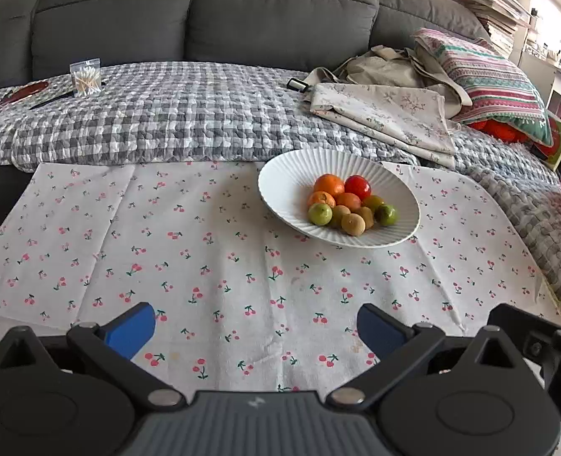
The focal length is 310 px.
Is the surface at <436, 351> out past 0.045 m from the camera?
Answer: yes
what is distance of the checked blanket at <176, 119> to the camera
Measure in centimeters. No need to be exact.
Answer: Somewhere near 48 cm.
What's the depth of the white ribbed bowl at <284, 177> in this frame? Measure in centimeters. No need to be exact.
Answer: I'd say 43 cm.
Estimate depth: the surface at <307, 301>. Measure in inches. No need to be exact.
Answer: It's 12 in away.
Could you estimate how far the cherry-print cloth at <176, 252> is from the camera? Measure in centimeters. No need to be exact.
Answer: That's 34 cm.
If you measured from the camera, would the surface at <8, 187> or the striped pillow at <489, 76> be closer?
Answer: It's the surface at <8, 187>.
